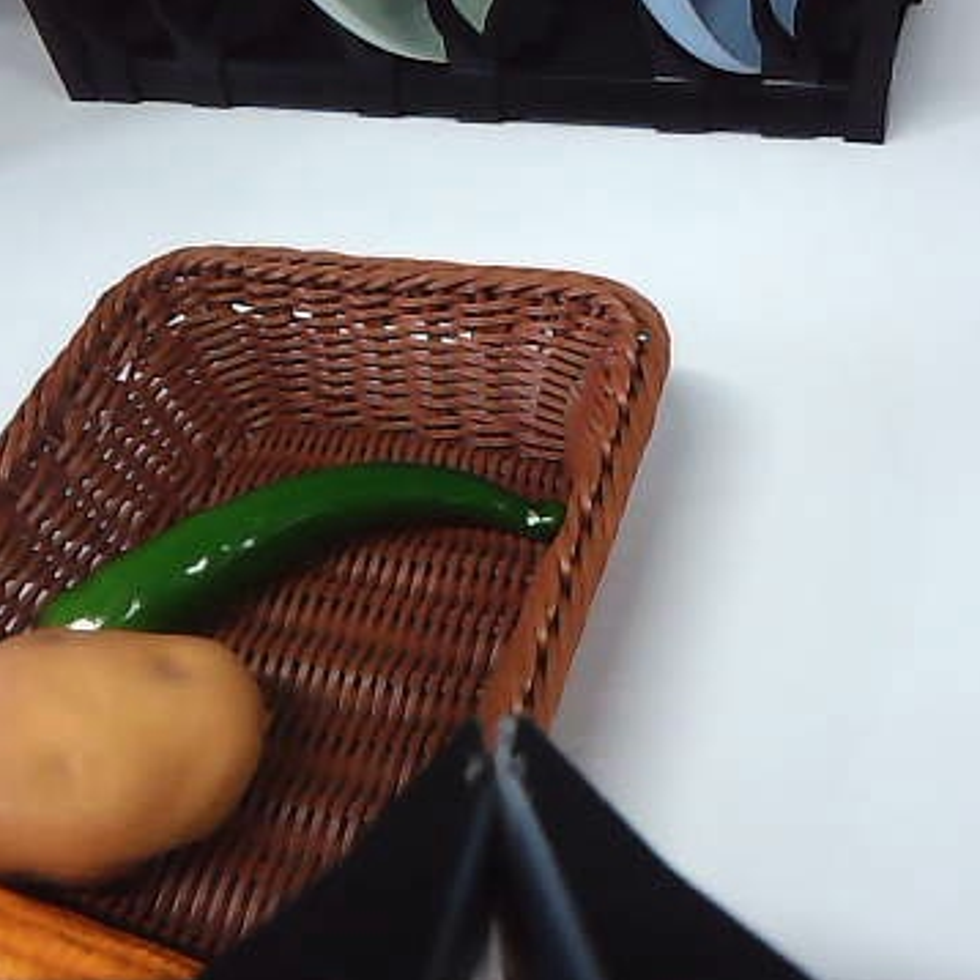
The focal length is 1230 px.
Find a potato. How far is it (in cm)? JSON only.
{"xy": [83, 751], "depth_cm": 29.8}
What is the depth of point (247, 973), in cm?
8.0
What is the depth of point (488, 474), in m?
0.41
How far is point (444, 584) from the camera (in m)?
0.39
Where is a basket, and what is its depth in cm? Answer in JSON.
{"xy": [231, 368], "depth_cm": 44.0}
